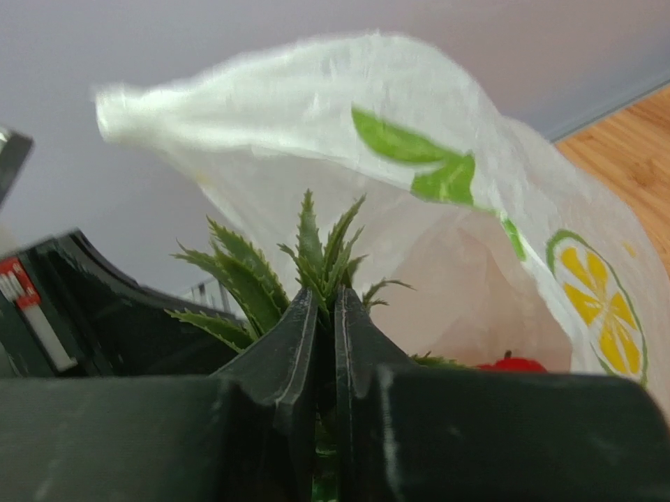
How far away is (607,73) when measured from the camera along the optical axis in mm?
610

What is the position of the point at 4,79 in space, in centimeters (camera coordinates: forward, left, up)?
(39.9, 30.2, 15.7)

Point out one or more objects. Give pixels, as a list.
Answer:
- red fruit (511,365)

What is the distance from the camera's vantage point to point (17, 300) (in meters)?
0.170

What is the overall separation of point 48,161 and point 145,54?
0.514 ft

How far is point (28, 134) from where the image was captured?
435mm

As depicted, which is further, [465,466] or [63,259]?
[63,259]

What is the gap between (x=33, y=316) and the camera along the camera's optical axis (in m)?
0.174

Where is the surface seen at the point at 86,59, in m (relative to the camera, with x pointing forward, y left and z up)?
(0.409, 0.231, 0.178)

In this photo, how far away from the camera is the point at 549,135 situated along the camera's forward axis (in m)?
0.649

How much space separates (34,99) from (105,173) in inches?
3.86

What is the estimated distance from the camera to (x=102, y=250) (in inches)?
21.67

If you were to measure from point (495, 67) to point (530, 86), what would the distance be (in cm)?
6.9

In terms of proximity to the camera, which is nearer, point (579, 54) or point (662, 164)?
point (662, 164)

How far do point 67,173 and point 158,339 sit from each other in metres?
0.357

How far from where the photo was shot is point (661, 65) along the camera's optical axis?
63.3cm

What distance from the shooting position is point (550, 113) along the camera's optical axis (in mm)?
626

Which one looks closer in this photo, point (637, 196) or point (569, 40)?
point (637, 196)
